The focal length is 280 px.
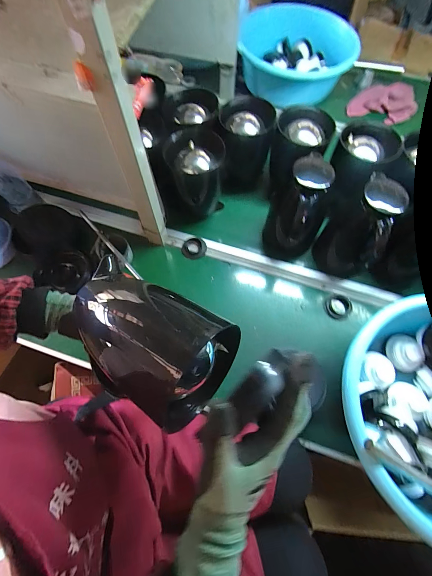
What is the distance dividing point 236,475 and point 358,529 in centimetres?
47.6

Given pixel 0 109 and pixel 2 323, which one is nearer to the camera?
pixel 2 323

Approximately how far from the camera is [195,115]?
0.665 meters

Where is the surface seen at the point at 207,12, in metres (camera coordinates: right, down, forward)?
(-0.021, -0.684, 0.699)

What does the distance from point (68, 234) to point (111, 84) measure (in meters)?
0.404

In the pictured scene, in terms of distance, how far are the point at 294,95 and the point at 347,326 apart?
744mm

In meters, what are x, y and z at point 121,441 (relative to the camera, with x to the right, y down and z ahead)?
(-0.147, 0.240, 0.440)

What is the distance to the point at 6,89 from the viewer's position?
0.459 m

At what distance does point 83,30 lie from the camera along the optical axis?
30.8cm

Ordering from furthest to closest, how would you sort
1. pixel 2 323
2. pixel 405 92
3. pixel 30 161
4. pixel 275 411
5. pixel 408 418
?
1. pixel 405 92
2. pixel 30 161
3. pixel 408 418
4. pixel 2 323
5. pixel 275 411

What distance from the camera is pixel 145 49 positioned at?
868 millimetres

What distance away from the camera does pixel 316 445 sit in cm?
53.7

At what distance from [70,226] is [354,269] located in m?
0.684

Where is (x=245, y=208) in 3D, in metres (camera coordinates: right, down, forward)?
(0.080, -0.214, 0.762)

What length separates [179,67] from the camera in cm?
92.6

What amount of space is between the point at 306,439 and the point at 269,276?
355 mm

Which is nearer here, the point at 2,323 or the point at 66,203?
the point at 2,323

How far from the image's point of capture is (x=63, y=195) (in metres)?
0.750

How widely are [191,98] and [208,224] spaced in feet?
0.969

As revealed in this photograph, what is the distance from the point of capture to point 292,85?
86.4cm

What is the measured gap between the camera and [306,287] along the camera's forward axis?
671mm

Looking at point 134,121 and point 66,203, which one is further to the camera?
point 66,203

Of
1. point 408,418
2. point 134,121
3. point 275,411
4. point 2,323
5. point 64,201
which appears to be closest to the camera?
point 275,411
